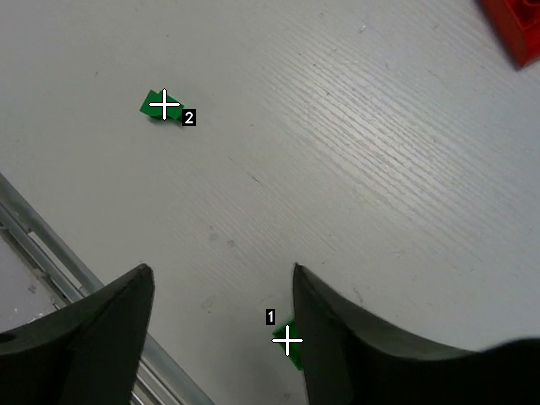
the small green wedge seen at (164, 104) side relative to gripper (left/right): left
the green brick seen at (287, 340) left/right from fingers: 4.1 centimetres to the right
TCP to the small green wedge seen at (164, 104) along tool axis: 17.5 centimetres
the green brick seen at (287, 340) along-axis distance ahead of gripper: 2.3 centimetres
